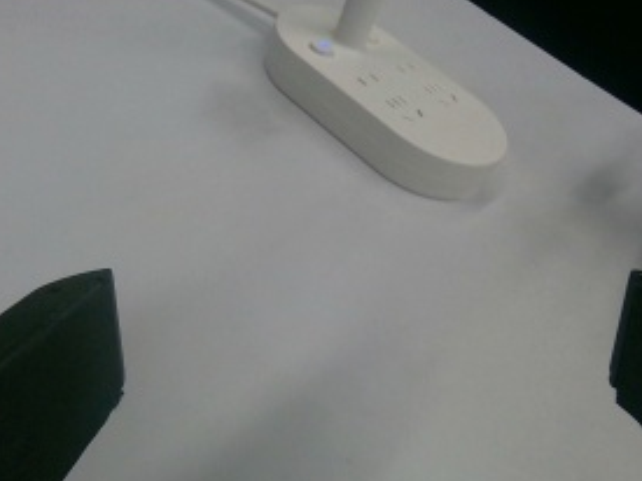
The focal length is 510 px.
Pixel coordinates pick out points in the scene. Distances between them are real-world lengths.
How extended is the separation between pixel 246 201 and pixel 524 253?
0.169m

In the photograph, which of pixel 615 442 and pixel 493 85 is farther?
pixel 493 85

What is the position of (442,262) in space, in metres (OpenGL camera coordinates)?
(0.066, -0.012, -0.277)

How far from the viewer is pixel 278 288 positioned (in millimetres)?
231

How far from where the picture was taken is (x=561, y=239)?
327mm

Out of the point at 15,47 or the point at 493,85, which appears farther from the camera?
the point at 493,85

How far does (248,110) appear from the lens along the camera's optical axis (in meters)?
0.310

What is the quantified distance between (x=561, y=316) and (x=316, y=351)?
0.150 m

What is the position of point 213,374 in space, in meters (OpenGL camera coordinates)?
(-0.042, -0.052, -0.195)

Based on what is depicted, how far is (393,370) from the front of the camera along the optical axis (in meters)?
0.222

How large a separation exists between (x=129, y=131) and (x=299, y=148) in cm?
9.5

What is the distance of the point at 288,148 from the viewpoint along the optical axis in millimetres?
299

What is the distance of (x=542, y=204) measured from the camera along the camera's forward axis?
1.139 ft

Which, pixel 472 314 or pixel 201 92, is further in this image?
pixel 201 92

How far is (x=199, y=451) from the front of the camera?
0.175 meters

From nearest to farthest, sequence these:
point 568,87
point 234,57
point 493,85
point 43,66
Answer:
point 43,66, point 234,57, point 493,85, point 568,87

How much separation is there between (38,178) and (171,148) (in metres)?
0.066

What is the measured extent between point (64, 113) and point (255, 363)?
16.6 centimetres

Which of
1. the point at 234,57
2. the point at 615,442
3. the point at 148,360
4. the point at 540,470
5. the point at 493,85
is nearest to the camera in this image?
the point at 148,360

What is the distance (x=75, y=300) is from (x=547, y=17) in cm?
68.5

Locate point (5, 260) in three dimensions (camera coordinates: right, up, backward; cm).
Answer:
(-12.4, -0.8, -19.9)

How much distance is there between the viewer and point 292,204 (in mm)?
270

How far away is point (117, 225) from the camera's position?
0.226 metres
